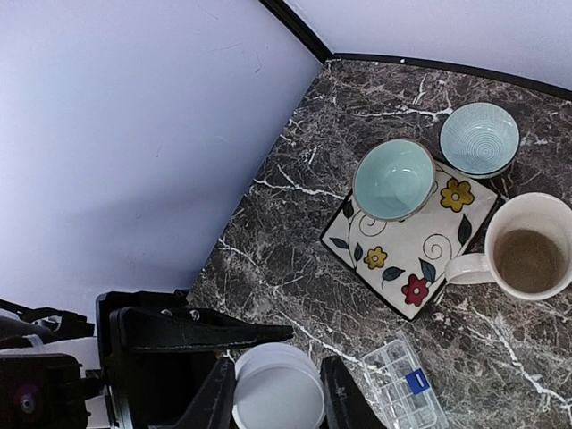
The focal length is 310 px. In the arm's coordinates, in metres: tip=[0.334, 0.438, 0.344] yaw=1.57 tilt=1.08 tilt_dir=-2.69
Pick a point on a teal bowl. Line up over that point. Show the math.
Teal bowl: at (479, 133)
Where the gripper would land: (278, 370)
Error right in the image ≈ 0.115 m
Error up in the image ≈ 0.265 m
Image right, in the arm's axes = (cos(yaw), sin(yaw)) = (cos(1.57), sin(1.57)) = (0.001, 1.000)
Image up, in the arm's axes = (-sin(yaw), cos(yaw)) = (-1.000, 0.001)
Move = error right × image right + error up × image up = 0.115 × (0.001, 1.000) + 0.265 × (-1.000, 0.001) = (-0.265, 0.115) m
Target = tip + move = (0.334, 0.438) + (-0.265, 0.115) = (0.069, 0.553) m
Length of the move = √((-0.265)² + 0.115²) = 0.289 m
Lined up before moving (within 0.02 m)? 0.289 ≥ 0.02, so no
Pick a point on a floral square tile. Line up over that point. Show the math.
Floral square tile: at (399, 258)
Where the gripper would land: (278, 370)
Error right in the image ≈ -0.050 m, after correcting for the viewing angle (in raw pixels, the point is right of the landing spot)
Error up in the image ≈ 0.133 m
Image right, in the arm's axes = (cos(yaw), sin(yaw)) = (cos(1.57), sin(1.57)) = (0.001, 1.000)
Image up, in the arm's axes = (-sin(yaw), cos(yaw)) = (-1.000, 0.001)
Move = error right × image right + error up × image up = -0.050 × (0.001, 1.000) + 0.133 × (-1.000, 0.001) = (-0.133, -0.050) m
Target = tip + move = (0.334, 0.438) + (-0.133, -0.050) = (0.201, 0.388) m
Length of the move = √((-0.133)² + (-0.050)²) = 0.142 m
Lined up before moving (within 0.02 m)? 0.142 ≥ 0.02, so no
